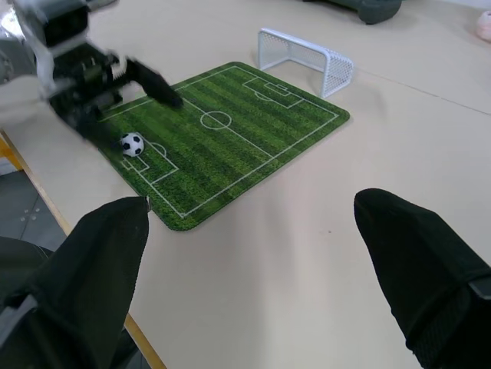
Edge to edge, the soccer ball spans 21 mm.
